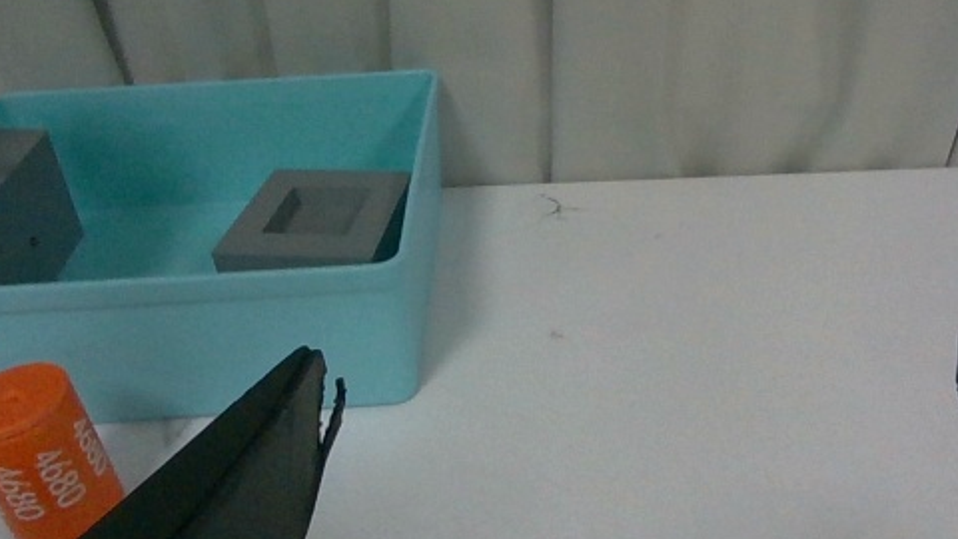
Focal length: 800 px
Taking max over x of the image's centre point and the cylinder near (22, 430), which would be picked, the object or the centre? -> the centre
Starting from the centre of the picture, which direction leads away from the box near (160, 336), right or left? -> right
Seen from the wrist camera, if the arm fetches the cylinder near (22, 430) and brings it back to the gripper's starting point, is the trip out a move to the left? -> yes
